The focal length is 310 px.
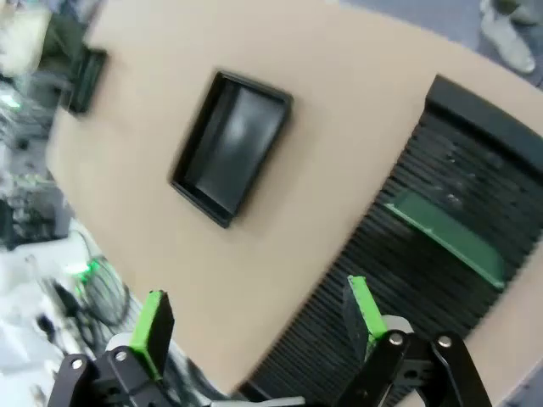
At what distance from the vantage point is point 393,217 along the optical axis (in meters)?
0.300

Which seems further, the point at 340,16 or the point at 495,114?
the point at 340,16

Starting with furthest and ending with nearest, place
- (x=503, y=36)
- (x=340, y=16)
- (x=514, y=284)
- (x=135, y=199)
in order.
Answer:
1. (x=503, y=36)
2. (x=135, y=199)
3. (x=340, y=16)
4. (x=514, y=284)

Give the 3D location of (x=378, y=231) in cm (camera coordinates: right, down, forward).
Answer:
(11.1, 2.1, 30.8)

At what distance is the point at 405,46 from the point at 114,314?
0.985 metres

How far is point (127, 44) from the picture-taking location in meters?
0.564

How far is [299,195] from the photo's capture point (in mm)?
374

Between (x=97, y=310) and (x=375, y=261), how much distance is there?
92.9 cm

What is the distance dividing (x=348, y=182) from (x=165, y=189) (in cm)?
30.3

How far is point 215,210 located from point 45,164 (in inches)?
118.44

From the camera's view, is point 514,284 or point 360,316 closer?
point 360,316

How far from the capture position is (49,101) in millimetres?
1900

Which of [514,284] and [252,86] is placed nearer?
[514,284]

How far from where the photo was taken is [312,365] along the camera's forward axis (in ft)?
1.148

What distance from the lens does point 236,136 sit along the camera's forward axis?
41.6cm

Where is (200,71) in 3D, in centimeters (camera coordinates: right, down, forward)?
(-11.5, -22.3, 45.2)

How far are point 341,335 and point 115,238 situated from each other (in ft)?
1.562

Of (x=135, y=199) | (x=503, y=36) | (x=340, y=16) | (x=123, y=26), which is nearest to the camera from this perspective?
(x=340, y=16)

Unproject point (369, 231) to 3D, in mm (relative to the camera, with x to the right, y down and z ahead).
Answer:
(102, 22, 313)

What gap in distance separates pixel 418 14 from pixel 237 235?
124.3cm

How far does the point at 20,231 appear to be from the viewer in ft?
8.245

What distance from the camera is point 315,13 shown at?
1.160ft

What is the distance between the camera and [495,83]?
9.96 inches
